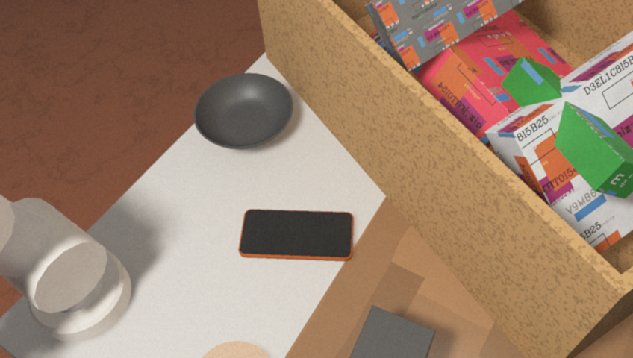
- camera to the box at (576, 131) distance pls
In centimetres, please.
= 56.8
- I want to know how far the bowl at (243, 110) is from the camera. In centimetres, please.
= 85.6
- Looking at this photo, what's the depth of point (1, 176) in centimetres?
= 159.2
